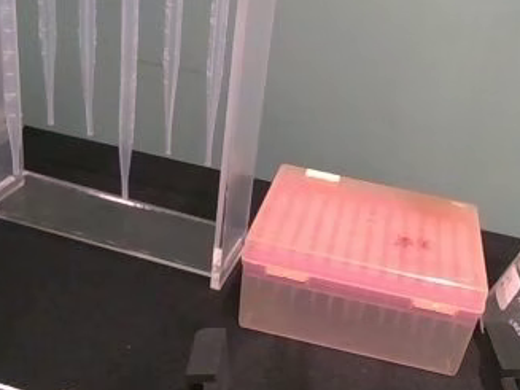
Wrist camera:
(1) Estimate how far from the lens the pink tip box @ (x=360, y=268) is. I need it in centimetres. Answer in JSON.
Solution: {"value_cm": 29.4}
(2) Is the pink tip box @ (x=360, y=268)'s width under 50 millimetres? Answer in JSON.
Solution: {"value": false}
